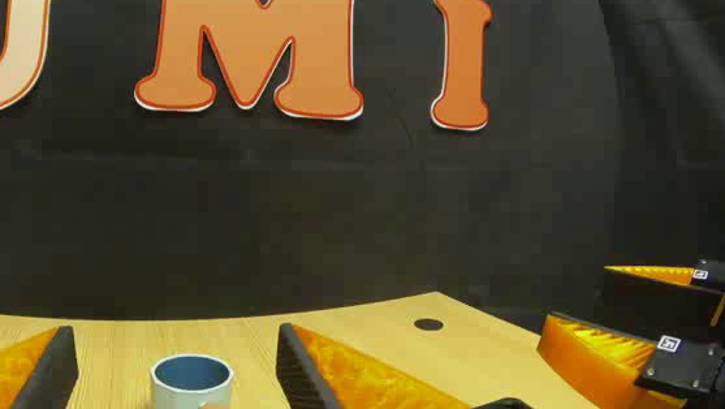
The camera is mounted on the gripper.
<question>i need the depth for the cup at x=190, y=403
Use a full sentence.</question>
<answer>The z-distance from the camera to the cup at x=190, y=403 is 27 centimetres.</answer>
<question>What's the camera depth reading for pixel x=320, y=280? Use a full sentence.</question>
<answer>The distance between the lens and pixel x=320, y=280 is 66 centimetres.</answer>
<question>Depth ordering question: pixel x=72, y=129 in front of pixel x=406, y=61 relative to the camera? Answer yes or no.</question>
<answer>yes</answer>
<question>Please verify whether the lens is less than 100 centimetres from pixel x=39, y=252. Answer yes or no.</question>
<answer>yes</answer>
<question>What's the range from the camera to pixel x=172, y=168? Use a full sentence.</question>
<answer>As far as I can tell, pixel x=172, y=168 is 52 centimetres from the camera.</answer>
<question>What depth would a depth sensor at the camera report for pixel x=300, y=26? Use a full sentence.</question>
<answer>Along the camera's viewing axis, pixel x=300, y=26 is 57 centimetres out.</answer>
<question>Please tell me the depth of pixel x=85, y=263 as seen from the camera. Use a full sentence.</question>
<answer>The estimated depth of pixel x=85, y=263 from the camera is 48 centimetres.</answer>
